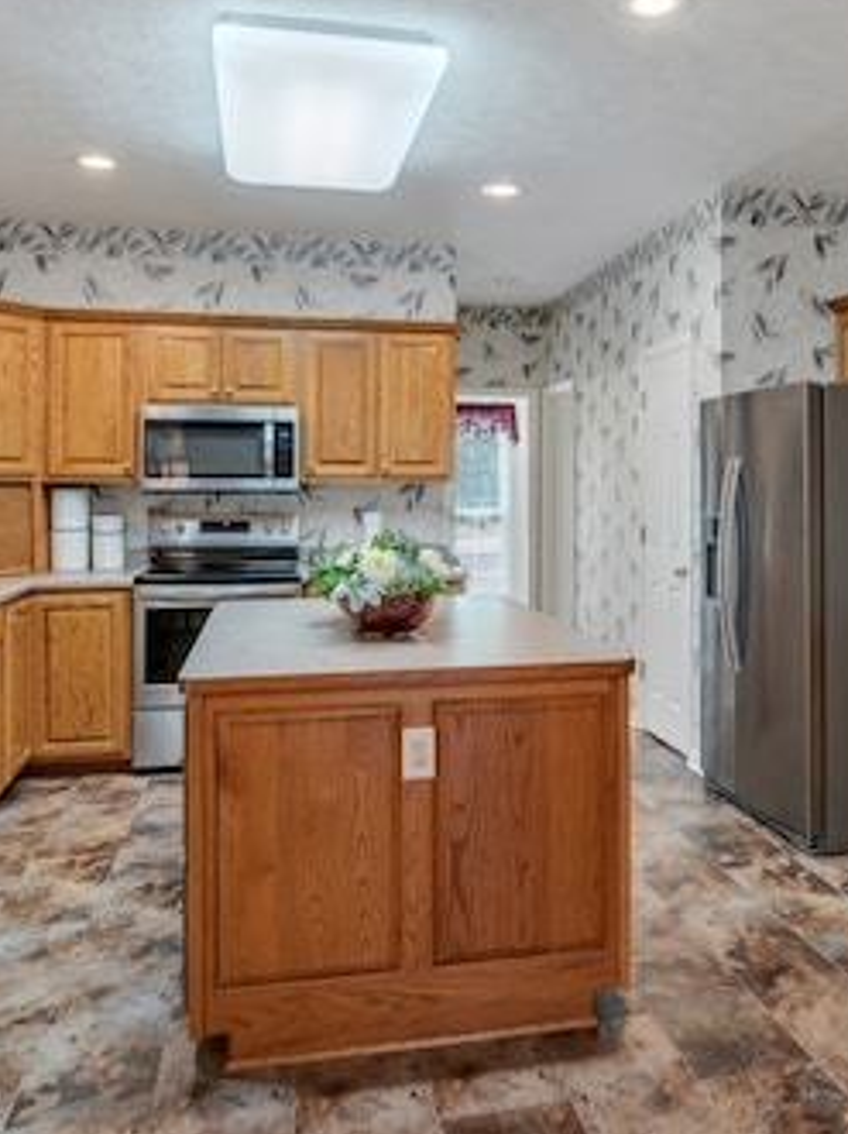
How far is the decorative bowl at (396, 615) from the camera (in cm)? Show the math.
Endpoints: (346, 615), (433, 606)
Physical span ~ 24.1 cm
Span in pixels = sqrt((433 - 346)**2 + (615 - 606)**2) = 87 px
Focal length ~ 1040 px
Distance = focal length * physical span / span in pixels = 1040 * 24.1 / 87 = 288.1 cm
